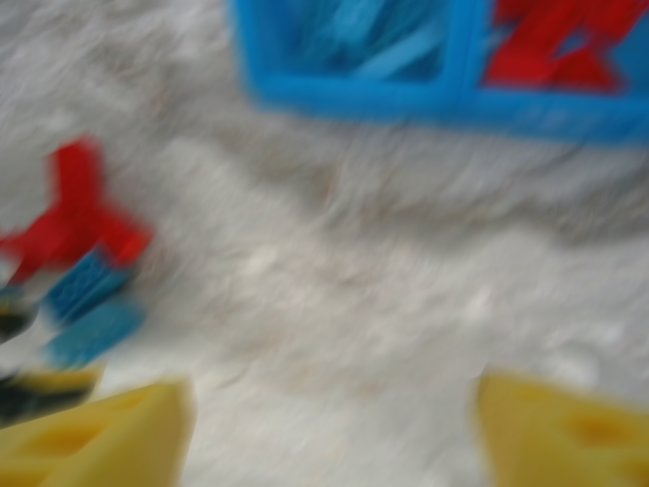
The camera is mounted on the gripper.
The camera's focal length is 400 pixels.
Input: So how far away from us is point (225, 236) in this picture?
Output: Approximately 0.332m
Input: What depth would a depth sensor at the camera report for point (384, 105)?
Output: Approximately 0.284m
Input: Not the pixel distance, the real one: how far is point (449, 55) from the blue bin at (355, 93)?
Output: Approximately 0.068m
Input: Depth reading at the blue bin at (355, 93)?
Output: Approximately 0.280m
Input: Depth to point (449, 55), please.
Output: Approximately 0.240m
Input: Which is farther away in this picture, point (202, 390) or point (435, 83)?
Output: Point (202, 390)
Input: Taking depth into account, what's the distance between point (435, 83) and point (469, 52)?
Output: Approximately 0.031m
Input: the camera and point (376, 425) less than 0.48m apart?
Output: Yes
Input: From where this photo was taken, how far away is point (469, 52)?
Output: Approximately 0.236m
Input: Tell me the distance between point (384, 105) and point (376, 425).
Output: Approximately 0.227m
